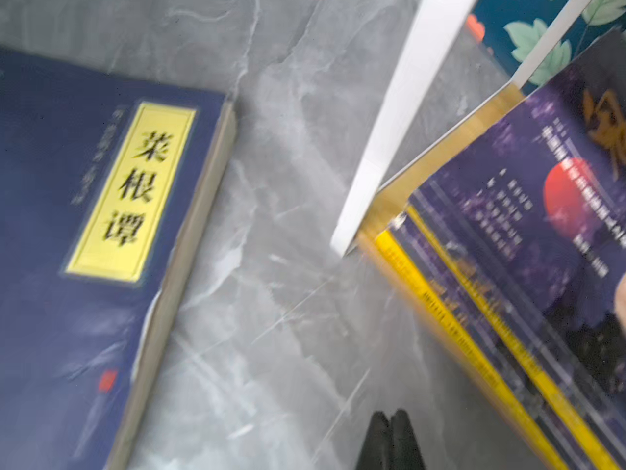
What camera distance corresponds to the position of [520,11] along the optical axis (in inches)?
11.93

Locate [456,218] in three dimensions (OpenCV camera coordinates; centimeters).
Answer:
(6.1, -0.7, 13.0)

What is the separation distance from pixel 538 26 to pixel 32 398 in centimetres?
44.5

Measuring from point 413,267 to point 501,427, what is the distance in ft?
0.401

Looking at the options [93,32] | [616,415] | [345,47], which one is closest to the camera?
[616,415]

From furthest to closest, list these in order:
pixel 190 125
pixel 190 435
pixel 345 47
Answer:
pixel 345 47, pixel 190 125, pixel 190 435

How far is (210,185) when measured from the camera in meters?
0.205

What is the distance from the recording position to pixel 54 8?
0.810ft

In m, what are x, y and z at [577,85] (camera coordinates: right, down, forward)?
(0.131, -0.070, 0.141)

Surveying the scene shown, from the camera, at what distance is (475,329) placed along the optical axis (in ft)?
0.485

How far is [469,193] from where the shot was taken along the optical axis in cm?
13.3

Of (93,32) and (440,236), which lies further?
(93,32)

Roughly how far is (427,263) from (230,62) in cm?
19.8

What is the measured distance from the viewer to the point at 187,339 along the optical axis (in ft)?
0.616

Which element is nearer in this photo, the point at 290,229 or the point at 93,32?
the point at 290,229

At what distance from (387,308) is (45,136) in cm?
20.1

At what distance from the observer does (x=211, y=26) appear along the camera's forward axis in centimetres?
26.3

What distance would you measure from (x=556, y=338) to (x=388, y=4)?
12.47 inches

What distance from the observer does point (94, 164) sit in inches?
7.85

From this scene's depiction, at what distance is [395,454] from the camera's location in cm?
7.5

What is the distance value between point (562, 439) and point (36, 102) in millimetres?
309

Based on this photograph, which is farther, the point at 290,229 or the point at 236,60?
the point at 236,60

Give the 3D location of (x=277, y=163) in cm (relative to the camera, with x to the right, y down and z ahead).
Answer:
(-2.0, -4.5, 23.2)
